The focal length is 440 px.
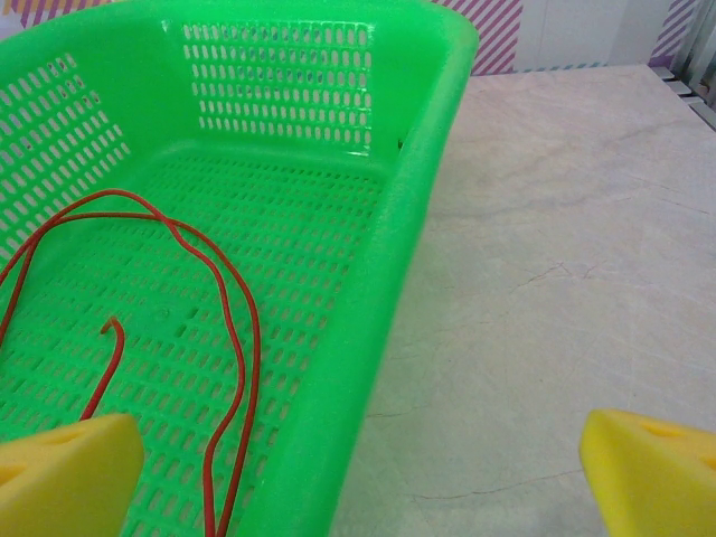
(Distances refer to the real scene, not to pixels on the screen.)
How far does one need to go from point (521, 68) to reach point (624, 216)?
8.80 inches

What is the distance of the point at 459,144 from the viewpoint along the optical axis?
32.2 centimetres

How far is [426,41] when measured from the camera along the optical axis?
227 mm

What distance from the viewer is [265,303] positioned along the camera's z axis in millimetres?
227

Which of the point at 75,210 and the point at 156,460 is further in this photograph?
the point at 75,210

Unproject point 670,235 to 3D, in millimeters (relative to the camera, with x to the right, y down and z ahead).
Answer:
(176, -19, 242)

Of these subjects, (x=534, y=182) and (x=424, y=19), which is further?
(x=534, y=182)

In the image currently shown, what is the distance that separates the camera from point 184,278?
24.3 centimetres

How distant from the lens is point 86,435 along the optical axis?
8.0 cm

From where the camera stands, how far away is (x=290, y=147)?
1.033 ft

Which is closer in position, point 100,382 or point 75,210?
point 100,382

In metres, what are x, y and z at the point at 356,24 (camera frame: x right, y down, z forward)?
(0.002, -0.144, 0.256)

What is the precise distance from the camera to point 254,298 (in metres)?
0.230

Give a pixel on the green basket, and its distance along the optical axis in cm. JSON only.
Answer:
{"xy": [414, 191], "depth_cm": 14.5}

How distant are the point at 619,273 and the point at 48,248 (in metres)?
0.328

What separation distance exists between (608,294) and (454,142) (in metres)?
0.159

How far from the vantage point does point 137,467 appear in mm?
93

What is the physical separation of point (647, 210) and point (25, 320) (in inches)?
13.93

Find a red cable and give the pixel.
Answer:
(256, 344)
